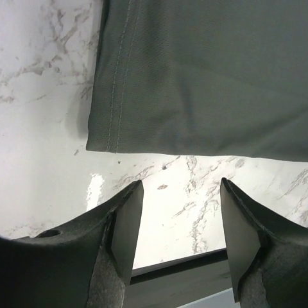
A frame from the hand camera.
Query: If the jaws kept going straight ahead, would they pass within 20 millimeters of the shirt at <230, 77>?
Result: no
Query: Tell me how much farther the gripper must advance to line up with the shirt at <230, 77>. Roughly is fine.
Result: 100 millimeters
